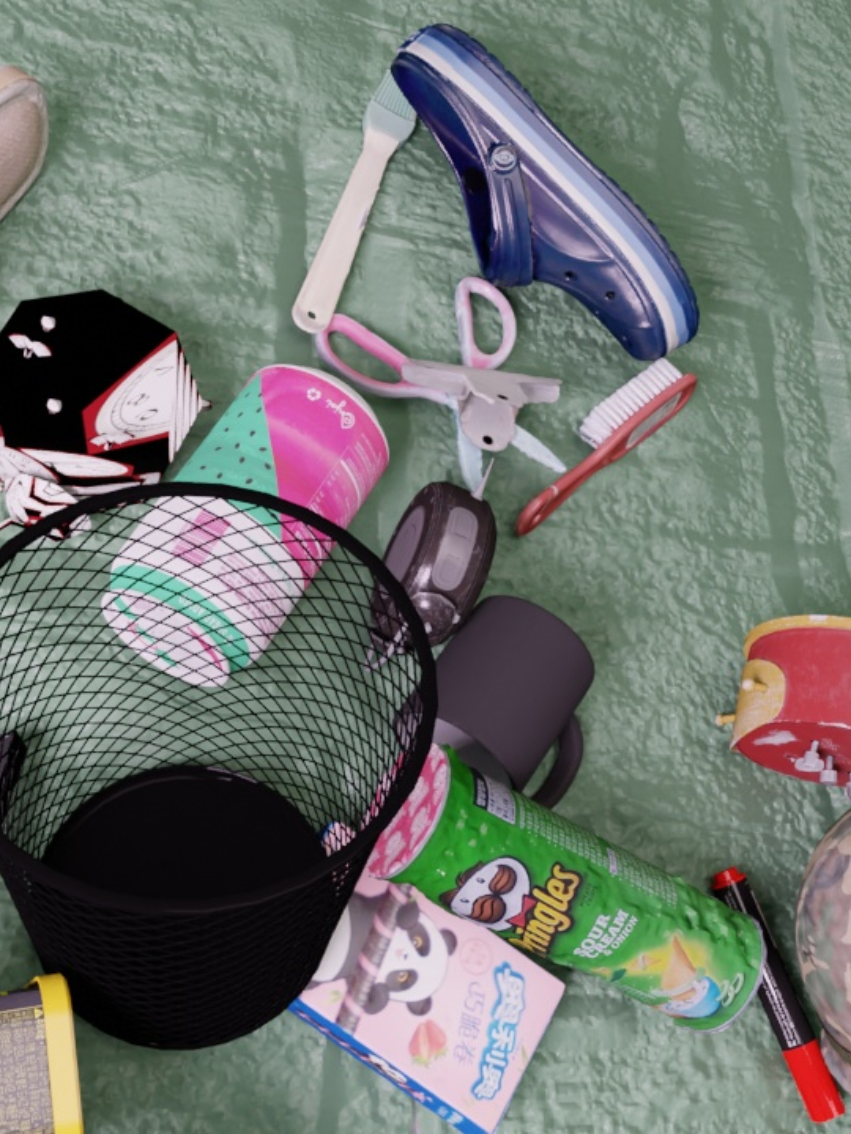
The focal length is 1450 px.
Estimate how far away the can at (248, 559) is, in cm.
75.7
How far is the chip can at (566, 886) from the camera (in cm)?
74.7
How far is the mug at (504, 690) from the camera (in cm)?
79.2
